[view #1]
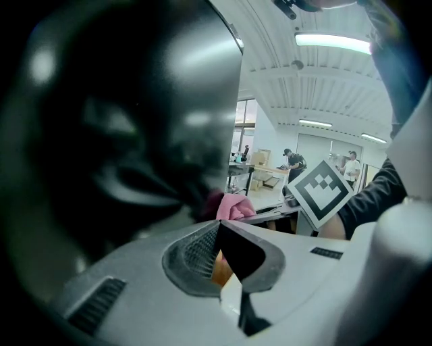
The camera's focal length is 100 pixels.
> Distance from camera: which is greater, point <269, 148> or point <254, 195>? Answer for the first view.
Point <269, 148>.
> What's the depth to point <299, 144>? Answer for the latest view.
Around 412 centimeters.
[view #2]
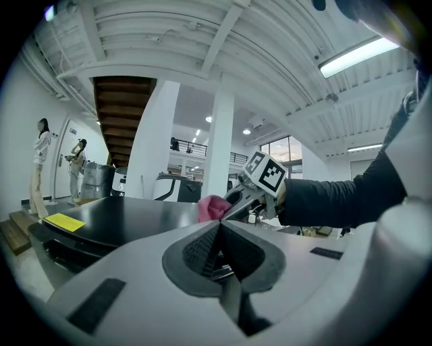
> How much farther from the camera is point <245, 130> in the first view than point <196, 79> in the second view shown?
480 centimeters.
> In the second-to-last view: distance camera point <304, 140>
Around 397 centimeters.
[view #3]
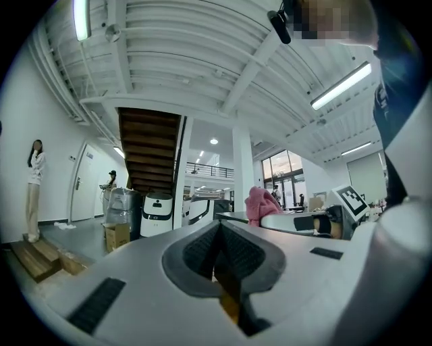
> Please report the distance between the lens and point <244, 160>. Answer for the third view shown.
Around 155 centimeters.
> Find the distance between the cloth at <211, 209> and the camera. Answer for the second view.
Around 20 centimeters.
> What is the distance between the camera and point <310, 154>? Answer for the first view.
Around 388 centimeters.
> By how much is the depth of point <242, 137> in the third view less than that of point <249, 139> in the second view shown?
565 centimeters.
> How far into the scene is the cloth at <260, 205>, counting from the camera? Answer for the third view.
Around 16 centimeters.
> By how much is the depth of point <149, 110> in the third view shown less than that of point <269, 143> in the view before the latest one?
531 centimeters.
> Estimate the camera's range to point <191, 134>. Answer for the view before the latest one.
Around 679 centimeters.
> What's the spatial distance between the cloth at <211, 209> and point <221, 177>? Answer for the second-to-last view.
Around 88 centimeters.
